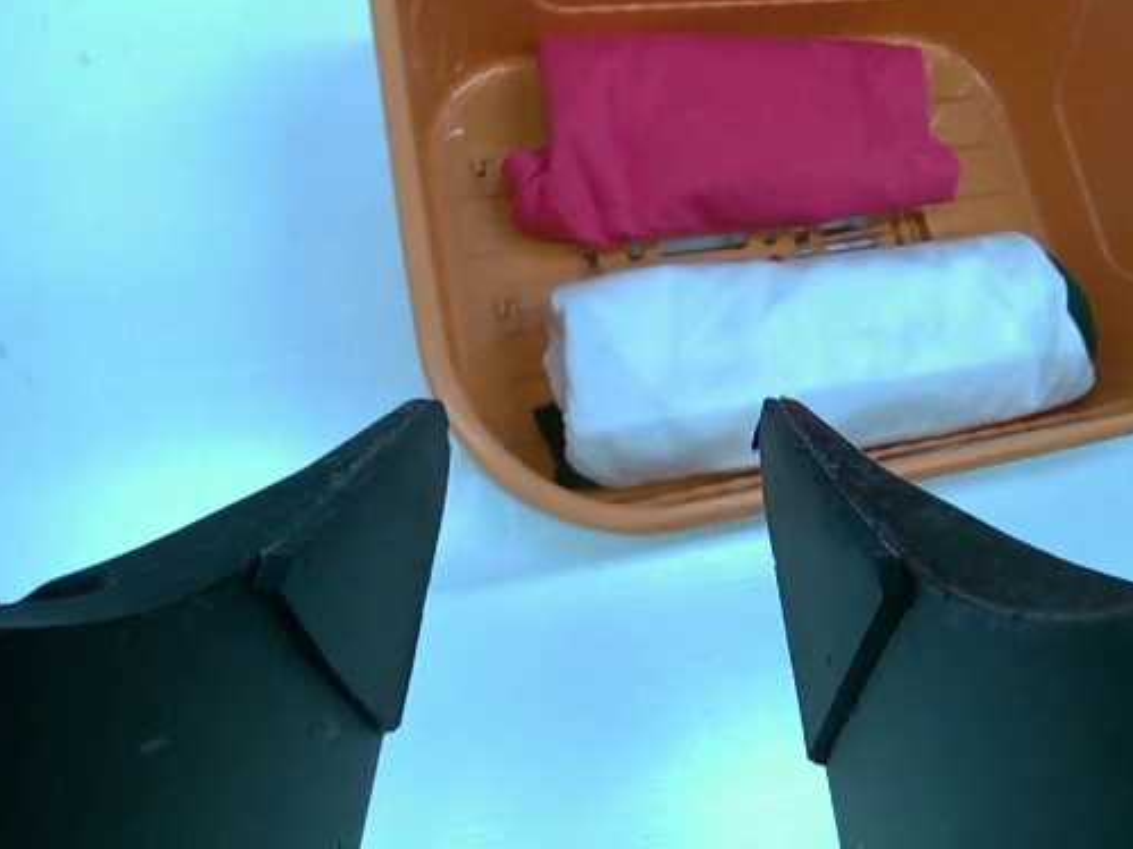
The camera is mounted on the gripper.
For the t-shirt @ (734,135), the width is 10 cm.
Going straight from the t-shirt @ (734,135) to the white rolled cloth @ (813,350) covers 12 cm.
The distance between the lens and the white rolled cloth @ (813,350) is 42 cm.
